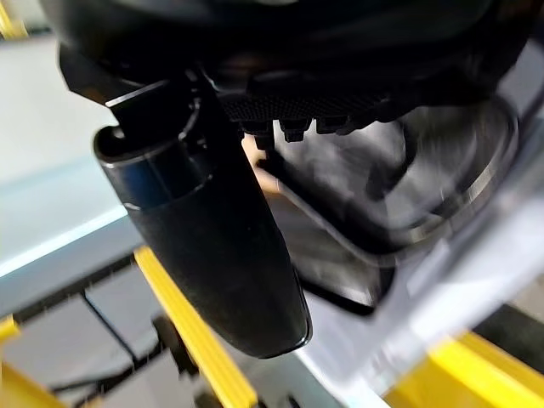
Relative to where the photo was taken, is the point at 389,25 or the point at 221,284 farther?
the point at 221,284

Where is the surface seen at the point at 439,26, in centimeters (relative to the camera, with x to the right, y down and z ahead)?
(3.2, -3.5, 4.9)

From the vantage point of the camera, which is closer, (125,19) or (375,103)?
(125,19)

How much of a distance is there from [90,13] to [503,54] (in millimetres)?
106

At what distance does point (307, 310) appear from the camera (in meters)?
0.100

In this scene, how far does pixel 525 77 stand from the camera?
14.0cm

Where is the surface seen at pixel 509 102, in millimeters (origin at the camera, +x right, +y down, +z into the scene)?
(131, -59, 139)

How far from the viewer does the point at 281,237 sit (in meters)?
0.082

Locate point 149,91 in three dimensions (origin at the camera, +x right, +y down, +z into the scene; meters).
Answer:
(-0.024, -0.023, 0.051)

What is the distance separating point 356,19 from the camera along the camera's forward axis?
4.6 centimetres

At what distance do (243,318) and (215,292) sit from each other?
0.014 m

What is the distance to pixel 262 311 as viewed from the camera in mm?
79

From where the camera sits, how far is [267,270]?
2.88 inches

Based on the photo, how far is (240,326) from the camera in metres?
0.080

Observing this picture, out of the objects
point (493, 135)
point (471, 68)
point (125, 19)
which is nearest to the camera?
point (125, 19)

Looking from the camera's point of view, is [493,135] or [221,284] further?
[493,135]

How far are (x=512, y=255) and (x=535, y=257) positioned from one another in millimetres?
10

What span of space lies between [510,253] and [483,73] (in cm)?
12.7

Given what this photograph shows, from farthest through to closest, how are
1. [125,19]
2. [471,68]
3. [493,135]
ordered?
1. [493,135]
2. [471,68]
3. [125,19]

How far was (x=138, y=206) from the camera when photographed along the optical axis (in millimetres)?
55

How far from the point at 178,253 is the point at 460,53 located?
0.252 ft

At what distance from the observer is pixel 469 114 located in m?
0.143

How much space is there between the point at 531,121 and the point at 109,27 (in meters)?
0.200
